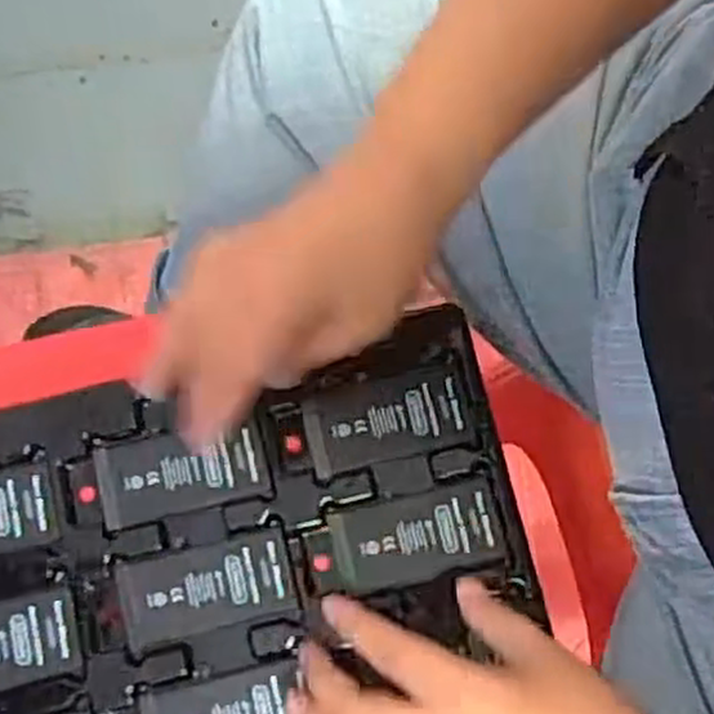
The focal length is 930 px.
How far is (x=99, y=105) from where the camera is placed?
1.068 m

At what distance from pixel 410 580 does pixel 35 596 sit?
185 millimetres

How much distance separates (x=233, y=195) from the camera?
0.578 metres

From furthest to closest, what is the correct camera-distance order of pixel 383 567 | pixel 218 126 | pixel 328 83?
pixel 218 126 > pixel 328 83 > pixel 383 567

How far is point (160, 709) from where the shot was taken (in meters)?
0.445

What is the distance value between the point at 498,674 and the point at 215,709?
0.510 feet

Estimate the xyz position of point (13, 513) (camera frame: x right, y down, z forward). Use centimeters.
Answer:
(-17.2, 7.9, 46.9)

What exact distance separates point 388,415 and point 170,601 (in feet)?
0.469

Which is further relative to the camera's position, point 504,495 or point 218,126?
point 218,126

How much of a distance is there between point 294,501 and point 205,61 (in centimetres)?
75.6

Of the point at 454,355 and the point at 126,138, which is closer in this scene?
the point at 454,355

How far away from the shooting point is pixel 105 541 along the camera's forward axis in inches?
18.24

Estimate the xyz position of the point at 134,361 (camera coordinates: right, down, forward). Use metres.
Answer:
(-0.116, 0.003, 0.490)

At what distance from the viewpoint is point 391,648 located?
38.4 centimetres

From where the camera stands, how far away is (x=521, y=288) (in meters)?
0.475

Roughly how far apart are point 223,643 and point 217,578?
0.105 feet

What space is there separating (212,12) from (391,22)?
0.692 metres

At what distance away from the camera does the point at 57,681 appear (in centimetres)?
44.9

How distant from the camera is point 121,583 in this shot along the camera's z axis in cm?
46.0

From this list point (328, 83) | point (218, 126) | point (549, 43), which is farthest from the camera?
point (218, 126)

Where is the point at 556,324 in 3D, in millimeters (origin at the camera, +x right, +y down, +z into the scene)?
(101, -17, 468)

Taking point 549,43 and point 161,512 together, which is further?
point 161,512

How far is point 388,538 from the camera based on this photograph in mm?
465
